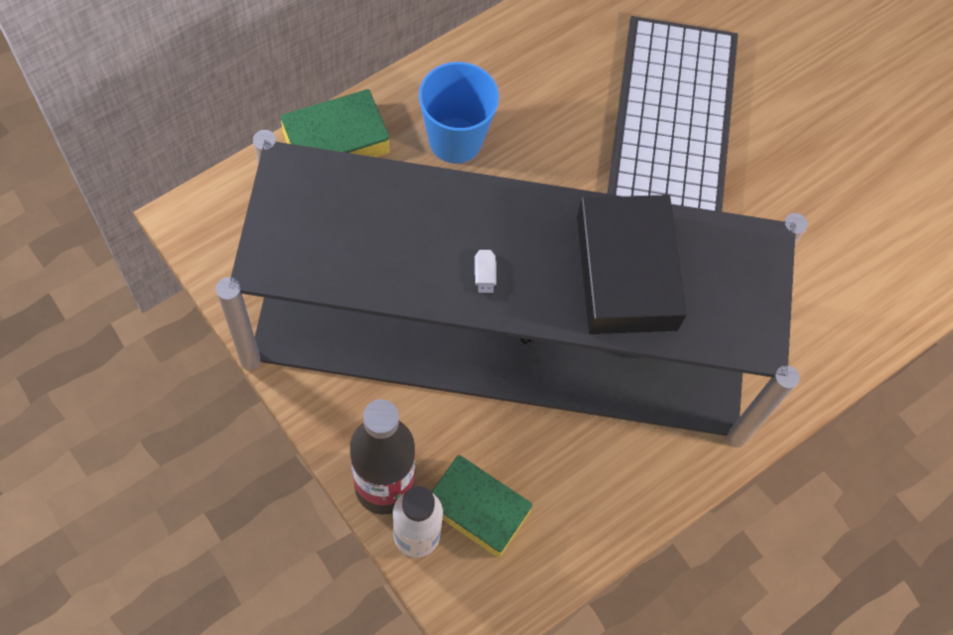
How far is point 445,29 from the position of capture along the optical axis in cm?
199.7

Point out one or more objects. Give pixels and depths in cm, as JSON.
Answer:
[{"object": "box", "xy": [630, 264], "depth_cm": 114.8}]

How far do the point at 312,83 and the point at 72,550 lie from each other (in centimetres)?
81.6

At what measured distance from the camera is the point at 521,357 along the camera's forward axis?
1.346 m

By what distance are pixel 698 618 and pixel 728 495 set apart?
2.452 feet

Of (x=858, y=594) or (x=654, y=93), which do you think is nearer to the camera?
(x=654, y=93)

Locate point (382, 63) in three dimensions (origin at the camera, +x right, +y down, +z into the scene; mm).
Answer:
(-145, -393, 1963)

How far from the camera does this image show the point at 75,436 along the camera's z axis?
2050 mm

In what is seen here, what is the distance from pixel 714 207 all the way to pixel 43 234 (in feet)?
4.165

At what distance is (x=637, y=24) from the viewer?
1.510 m

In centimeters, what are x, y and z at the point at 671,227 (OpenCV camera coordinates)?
(17.9, -8.3, 116.5)

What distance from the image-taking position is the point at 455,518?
125.4cm

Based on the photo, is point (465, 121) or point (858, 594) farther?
point (858, 594)

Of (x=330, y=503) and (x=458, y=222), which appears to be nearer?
(x=458, y=222)

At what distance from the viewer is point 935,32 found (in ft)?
5.077

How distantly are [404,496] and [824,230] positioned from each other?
59.8cm

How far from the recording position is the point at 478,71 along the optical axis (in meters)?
1.382

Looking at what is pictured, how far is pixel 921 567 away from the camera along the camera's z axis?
2.046m
